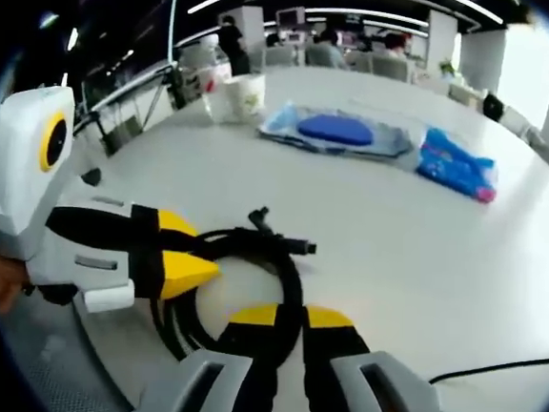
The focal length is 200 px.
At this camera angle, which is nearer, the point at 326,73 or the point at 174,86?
the point at 174,86

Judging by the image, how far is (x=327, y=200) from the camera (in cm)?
18.3

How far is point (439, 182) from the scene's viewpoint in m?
0.183

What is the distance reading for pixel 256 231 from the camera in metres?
0.153

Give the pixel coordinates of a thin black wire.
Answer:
[494, 368]

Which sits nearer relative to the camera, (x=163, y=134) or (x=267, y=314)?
(x=267, y=314)

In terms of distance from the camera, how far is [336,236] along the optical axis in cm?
15.5

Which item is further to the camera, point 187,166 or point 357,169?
point 187,166

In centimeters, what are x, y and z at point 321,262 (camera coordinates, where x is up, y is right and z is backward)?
(-4.1, 3.4, -14.1)

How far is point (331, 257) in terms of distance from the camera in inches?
5.62

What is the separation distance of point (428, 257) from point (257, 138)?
259 millimetres

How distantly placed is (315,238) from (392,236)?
0.066 meters

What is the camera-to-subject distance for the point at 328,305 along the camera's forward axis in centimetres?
11.8

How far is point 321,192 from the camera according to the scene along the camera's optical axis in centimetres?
19.2

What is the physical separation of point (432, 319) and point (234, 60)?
12.053 ft

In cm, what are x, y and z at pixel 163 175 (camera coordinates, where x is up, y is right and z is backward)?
(4.4, -15.7, -25.2)

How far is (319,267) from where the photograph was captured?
13.8 cm
